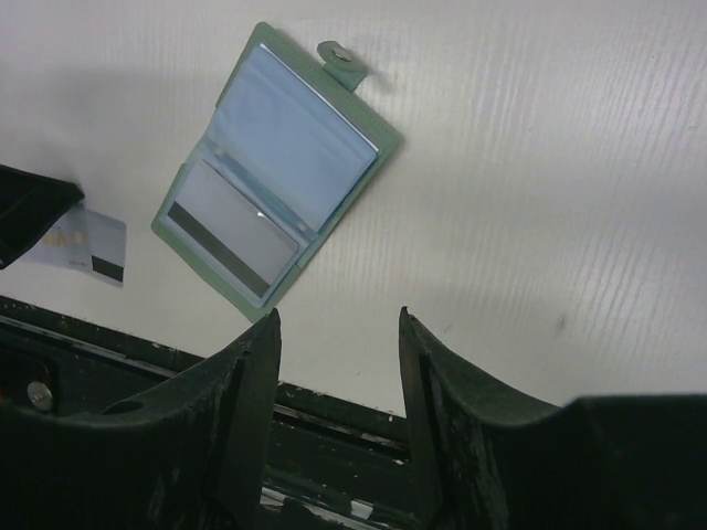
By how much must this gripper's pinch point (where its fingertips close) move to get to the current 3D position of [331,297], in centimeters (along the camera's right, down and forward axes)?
(-1.0, 0.0, 12.8)

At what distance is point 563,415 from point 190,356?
328 millimetres

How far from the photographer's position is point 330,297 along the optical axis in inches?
10.91

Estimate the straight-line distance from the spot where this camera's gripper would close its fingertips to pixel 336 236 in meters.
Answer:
0.123

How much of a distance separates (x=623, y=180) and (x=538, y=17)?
0.090 metres

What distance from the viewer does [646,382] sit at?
0.759ft

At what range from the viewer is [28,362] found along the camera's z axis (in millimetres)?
380

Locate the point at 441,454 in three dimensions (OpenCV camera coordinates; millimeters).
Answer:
(15, 33, 77)

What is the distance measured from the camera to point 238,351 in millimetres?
109

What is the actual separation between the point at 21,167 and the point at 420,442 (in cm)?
37.7

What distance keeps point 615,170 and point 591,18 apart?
0.236ft

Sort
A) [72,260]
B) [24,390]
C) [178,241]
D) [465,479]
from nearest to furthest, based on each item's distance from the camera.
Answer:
[465,479], [178,241], [72,260], [24,390]

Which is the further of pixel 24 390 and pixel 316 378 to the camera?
pixel 24 390

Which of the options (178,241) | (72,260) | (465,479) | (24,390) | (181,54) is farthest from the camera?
(24,390)

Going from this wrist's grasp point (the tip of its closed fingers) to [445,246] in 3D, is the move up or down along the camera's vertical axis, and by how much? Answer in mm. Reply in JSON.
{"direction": "up", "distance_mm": 31}

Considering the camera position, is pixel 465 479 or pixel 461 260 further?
pixel 461 260

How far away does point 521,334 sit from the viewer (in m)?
0.246

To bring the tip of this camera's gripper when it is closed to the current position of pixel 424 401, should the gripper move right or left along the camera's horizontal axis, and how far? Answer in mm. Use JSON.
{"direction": "right", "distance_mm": 21}

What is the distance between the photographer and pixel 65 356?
371 millimetres

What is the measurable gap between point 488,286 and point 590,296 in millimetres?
52

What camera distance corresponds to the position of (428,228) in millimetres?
247

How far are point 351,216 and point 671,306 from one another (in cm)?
17.6

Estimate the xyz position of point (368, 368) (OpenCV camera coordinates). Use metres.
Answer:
(0.008, 0.065, 0.281)

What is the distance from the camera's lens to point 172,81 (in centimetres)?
27.4

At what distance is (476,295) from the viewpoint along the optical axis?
0.814ft

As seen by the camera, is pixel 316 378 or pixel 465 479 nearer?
pixel 465 479

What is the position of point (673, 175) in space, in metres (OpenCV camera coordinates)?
(0.152, -0.044, 0.205)
